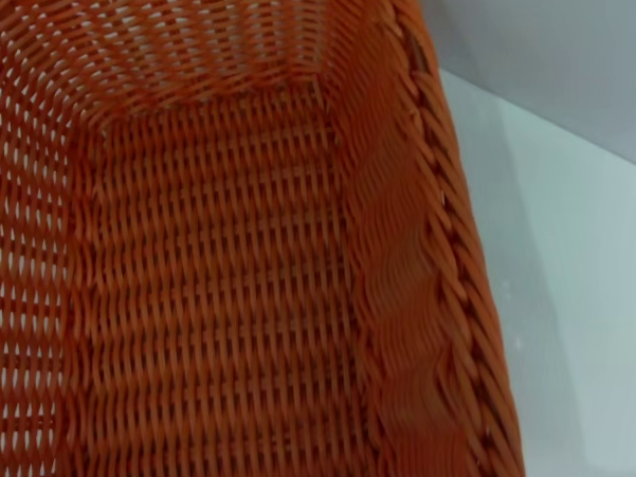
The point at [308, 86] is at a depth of 33.6 centimeters.
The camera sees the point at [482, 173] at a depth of 31.4 centimeters.
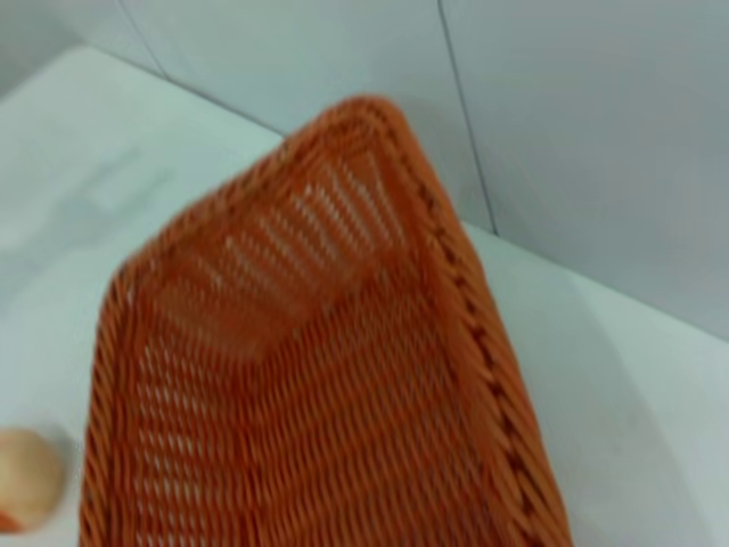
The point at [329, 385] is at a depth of 40.0 centimeters.
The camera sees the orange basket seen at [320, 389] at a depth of 40.2 centimeters.
